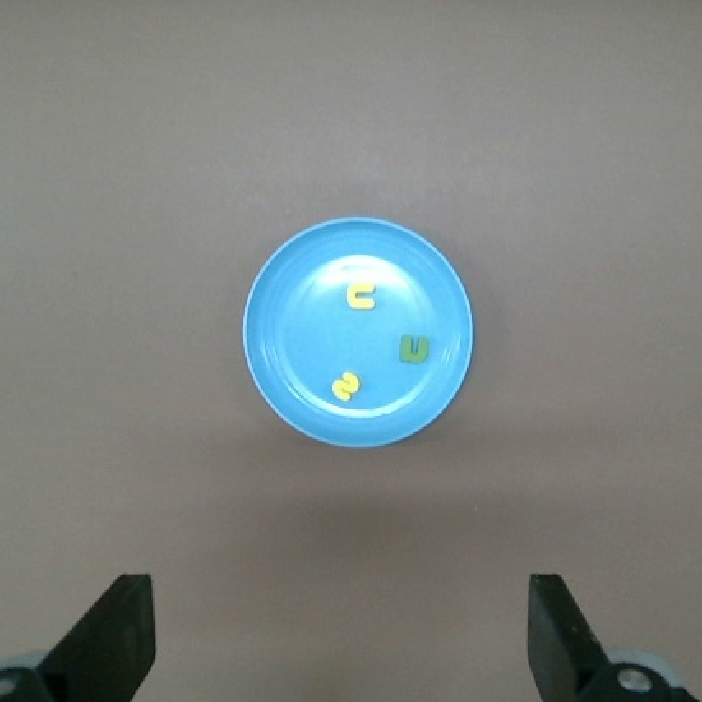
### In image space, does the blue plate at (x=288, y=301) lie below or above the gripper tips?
above

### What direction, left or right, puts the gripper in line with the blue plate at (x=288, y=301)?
left

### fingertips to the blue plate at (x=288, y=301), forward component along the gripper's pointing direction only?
~404 millimeters

